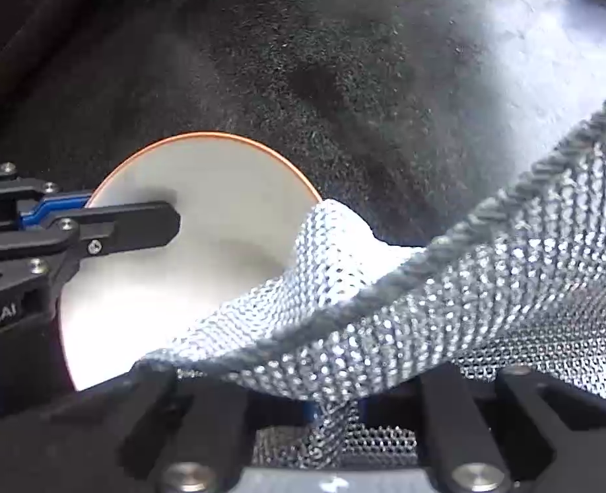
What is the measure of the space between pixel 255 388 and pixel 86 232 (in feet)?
0.34

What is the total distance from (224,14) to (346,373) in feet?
1.09

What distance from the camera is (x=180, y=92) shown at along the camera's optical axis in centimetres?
31.9

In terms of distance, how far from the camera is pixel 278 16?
1.018 feet

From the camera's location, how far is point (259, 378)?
8.3cm

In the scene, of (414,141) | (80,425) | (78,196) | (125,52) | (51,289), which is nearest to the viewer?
(80,425)

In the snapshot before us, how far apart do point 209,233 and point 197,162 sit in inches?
1.10

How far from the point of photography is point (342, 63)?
264 mm

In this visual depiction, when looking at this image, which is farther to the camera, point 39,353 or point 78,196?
point 39,353

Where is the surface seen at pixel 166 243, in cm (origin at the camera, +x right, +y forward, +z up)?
(-5.1, 18.2, 0.1)

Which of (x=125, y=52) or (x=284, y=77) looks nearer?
(x=284, y=77)

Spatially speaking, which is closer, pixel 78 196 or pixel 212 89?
pixel 78 196

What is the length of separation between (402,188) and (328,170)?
40 millimetres

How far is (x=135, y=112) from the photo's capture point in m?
0.33

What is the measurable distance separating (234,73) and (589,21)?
8.49 inches

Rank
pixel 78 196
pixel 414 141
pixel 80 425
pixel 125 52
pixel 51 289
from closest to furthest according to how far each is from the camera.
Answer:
pixel 80 425 → pixel 51 289 → pixel 78 196 → pixel 414 141 → pixel 125 52

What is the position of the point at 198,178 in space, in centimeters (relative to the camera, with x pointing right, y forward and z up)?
(-3.7, 17.0, 2.3)

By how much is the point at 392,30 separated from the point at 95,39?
313 mm

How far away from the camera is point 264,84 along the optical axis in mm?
285

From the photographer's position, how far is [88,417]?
68mm

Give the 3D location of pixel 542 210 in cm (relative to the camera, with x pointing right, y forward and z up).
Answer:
(3.4, 6.4, 0.5)

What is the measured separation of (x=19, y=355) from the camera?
0.28 metres

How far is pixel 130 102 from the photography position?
343mm
